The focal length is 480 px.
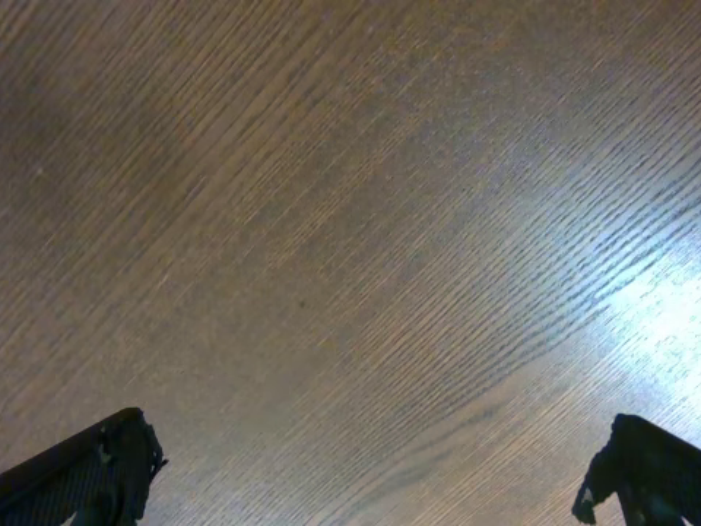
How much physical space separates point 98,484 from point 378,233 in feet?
0.517

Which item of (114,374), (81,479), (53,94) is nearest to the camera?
(81,479)

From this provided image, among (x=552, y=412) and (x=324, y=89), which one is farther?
(x=552, y=412)

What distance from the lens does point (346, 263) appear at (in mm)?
222

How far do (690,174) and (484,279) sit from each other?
0.109 metres

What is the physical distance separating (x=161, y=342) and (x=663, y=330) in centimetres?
25.1

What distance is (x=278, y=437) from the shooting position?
0.245 metres

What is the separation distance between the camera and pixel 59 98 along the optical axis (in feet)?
0.666

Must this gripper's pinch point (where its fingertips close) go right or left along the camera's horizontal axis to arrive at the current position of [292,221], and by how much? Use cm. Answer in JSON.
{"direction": "left", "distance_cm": 3.1}

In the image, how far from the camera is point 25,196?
0.699ft

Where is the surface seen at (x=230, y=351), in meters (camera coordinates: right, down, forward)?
(-0.058, 0.043, 0.233)

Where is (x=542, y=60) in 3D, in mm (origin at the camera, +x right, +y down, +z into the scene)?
(84, -88, 200)

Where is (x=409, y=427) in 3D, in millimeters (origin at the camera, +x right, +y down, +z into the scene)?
(31, 85, 245)

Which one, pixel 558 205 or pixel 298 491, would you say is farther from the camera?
pixel 298 491

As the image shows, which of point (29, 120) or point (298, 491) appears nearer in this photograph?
point (29, 120)

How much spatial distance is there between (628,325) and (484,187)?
4.15 inches

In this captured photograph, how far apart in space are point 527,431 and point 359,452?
9.0 cm

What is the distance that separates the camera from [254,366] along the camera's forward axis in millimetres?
235

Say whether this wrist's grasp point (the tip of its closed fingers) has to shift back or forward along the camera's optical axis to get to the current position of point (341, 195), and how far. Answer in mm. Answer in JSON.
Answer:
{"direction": "forward", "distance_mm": 119}

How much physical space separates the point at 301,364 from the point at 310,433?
39 millimetres

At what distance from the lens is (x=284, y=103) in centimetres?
20.4

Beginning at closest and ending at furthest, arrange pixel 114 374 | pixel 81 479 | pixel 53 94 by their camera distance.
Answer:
pixel 81 479 < pixel 53 94 < pixel 114 374

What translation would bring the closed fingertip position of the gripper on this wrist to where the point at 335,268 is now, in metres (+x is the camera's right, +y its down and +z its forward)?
(-0.012, -0.032, 0.128)

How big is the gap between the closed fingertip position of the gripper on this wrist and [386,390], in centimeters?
14.8

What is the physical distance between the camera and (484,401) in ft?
0.793

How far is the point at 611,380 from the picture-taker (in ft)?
0.787

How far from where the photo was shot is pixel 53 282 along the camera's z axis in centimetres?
22.3
